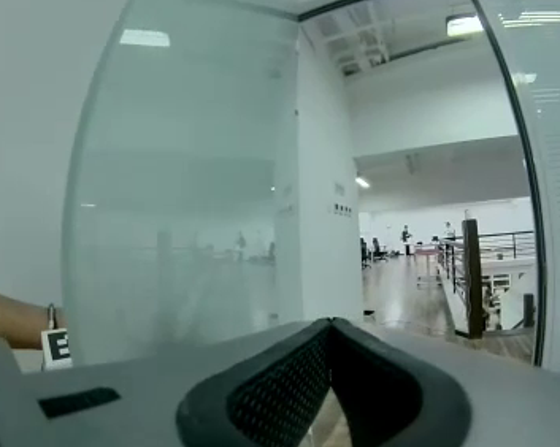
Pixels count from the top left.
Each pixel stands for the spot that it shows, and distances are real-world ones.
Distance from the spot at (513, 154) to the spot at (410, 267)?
Straight-line distance, the spot at (410, 267) to the spot at (513, 154): 2.17 meters.
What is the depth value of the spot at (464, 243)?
The camera is separated from the spot at (464, 243) by 1.86 meters.
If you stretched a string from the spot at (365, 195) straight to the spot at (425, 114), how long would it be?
The spot at (365, 195) and the spot at (425, 114) sit about 1.30 meters from each other.
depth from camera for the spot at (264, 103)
The spot at (264, 103) has a depth from the camera of 1.15 meters.
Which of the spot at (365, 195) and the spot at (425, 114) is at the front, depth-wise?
Between the spot at (365, 195) and the spot at (425, 114), the lens is nearest to the spot at (425, 114).
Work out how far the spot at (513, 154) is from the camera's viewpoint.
As far as I can tell, the spot at (513, 154) is 1.90 meters from the camera.
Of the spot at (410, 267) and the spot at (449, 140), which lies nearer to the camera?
Of the spot at (410, 267) and the spot at (449, 140), the lower depth value goes to the spot at (449, 140).
